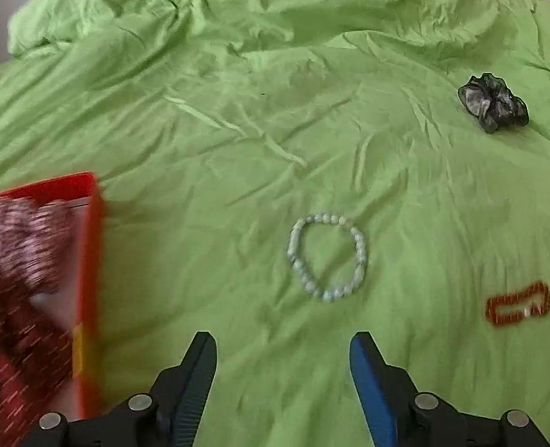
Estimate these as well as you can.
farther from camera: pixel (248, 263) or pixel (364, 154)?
Pixel (364, 154)

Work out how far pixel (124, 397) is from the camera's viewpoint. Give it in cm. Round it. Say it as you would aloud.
Thirteen centimetres

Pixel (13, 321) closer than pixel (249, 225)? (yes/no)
Yes

